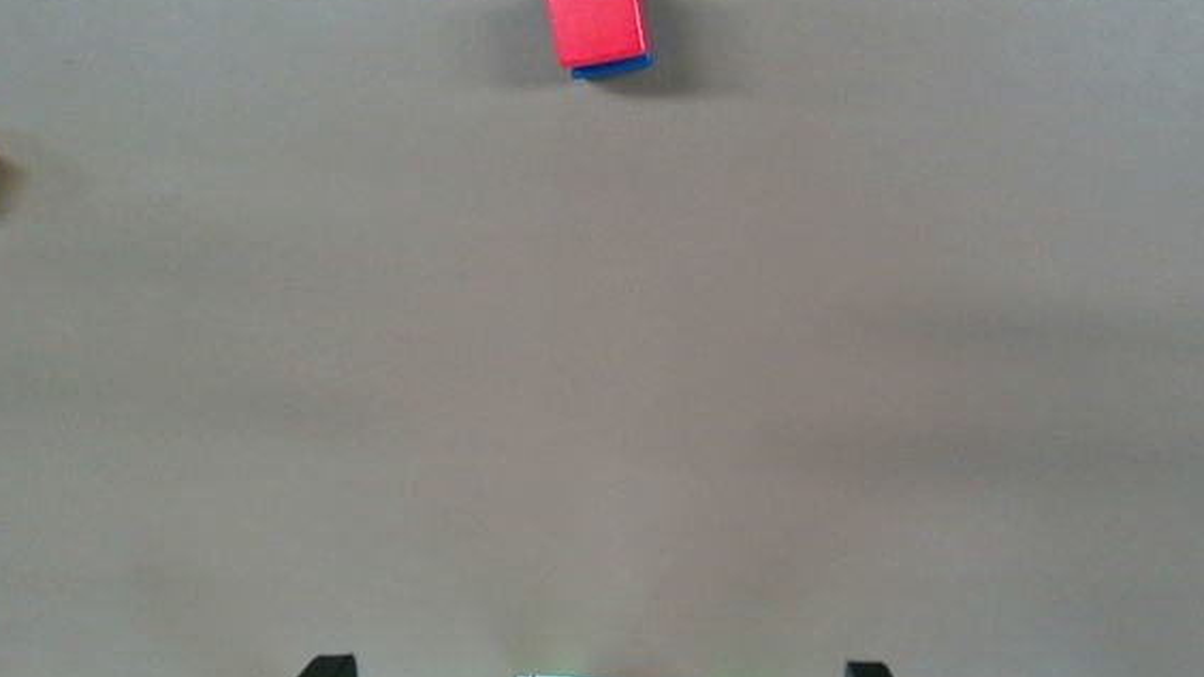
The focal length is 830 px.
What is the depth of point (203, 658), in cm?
72.9
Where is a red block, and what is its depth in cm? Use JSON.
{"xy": [596, 9], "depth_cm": 45.9}
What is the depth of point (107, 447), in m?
0.66
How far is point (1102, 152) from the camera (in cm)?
55.6
